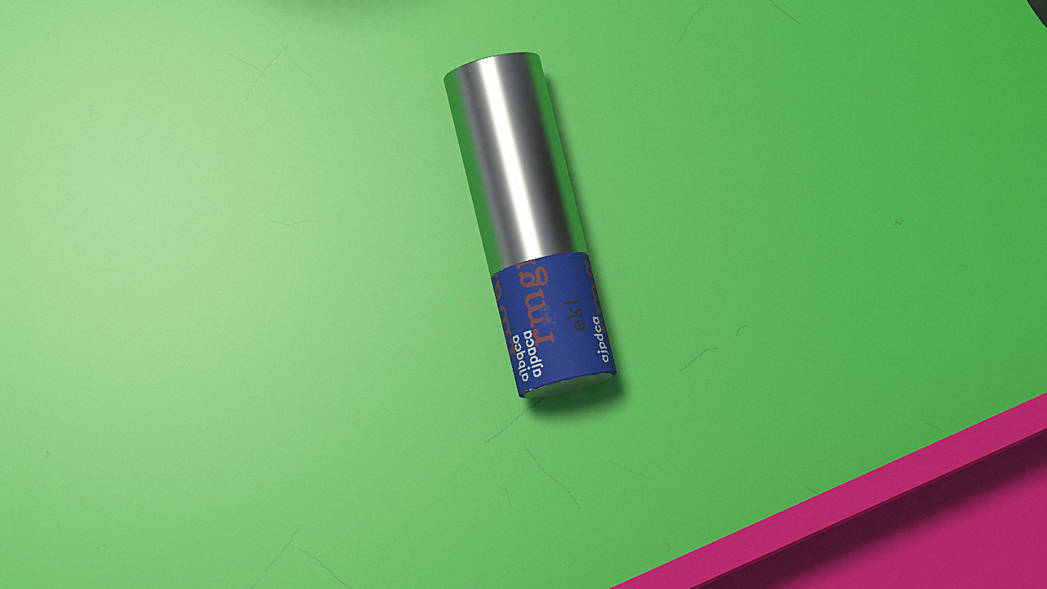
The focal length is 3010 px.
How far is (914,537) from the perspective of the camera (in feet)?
2.064

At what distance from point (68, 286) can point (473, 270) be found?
0.283 ft

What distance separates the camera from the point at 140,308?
64.0 cm

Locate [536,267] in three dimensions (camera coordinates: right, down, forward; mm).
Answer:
(3, -6, 620)

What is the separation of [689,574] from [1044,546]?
0.079 meters

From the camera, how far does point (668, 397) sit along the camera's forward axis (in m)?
0.637

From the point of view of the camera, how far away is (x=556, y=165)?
0.627 m

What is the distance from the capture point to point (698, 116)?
25.45 inches

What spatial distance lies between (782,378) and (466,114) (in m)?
0.087

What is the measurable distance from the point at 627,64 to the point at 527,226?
5.0 centimetres

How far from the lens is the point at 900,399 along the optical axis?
0.637m

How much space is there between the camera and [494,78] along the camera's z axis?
62.6cm

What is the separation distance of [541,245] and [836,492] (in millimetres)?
79

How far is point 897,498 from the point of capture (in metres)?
0.630

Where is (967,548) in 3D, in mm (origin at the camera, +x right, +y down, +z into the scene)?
(93, 53, 629)

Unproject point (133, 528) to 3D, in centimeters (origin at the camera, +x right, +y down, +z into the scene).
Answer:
(-8.2, 4.9, 63.2)

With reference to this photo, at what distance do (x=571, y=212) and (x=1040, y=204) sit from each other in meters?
0.102

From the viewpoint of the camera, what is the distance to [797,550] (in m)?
0.629
